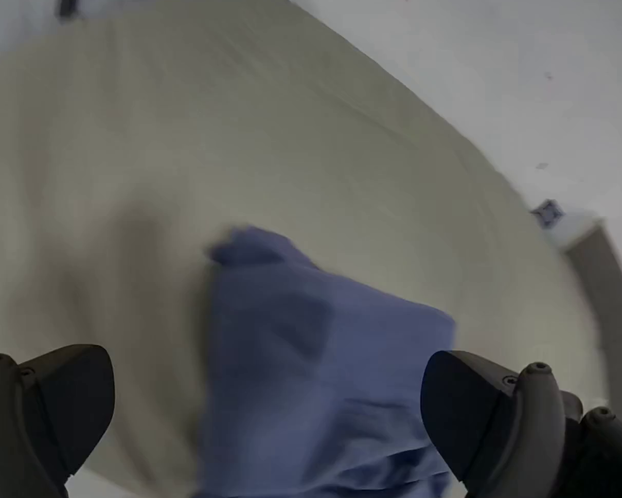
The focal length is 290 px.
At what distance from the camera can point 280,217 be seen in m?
0.25

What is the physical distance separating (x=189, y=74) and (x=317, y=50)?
38.6 cm

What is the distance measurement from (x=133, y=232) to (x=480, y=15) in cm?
120.6

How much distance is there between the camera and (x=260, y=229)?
0.23m

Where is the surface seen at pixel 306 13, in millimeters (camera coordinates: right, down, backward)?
(12, -736, -718)

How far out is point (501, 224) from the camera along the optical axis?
0.66 meters

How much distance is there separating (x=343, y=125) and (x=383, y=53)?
750mm

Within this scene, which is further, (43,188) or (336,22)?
(336,22)

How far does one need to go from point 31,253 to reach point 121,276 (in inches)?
2.50

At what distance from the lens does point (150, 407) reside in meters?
0.14

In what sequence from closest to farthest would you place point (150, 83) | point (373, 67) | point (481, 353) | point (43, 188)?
1. point (43, 188)
2. point (150, 83)
3. point (481, 353)
4. point (373, 67)

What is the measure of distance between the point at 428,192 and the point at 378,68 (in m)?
0.58

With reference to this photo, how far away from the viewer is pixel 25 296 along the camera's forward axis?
0.11m

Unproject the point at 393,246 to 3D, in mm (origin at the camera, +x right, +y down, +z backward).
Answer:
(94, -1, -326)

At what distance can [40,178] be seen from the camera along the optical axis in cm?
13.9

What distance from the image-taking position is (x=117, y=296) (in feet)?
0.50

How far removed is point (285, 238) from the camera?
0.24 meters

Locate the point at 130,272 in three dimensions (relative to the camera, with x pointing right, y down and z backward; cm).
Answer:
(-11.4, 1.8, -16.3)

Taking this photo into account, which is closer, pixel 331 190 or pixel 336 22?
pixel 331 190

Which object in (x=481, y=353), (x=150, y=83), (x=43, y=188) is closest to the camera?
(x=43, y=188)

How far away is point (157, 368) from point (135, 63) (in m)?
0.30

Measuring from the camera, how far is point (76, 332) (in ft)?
0.42

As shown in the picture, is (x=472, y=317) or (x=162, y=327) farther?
(x=472, y=317)
